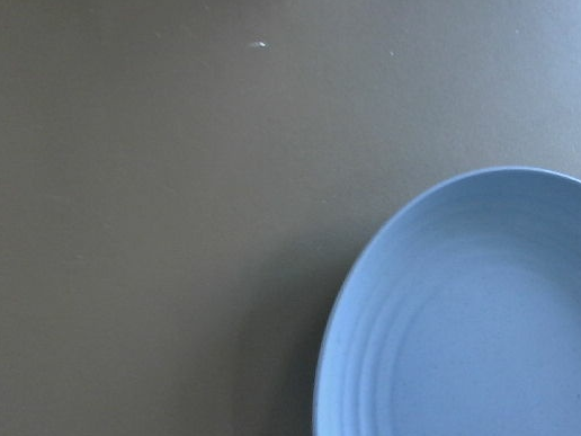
| the blue-grey plate at <501, 328> depth (from camera) | 26cm |
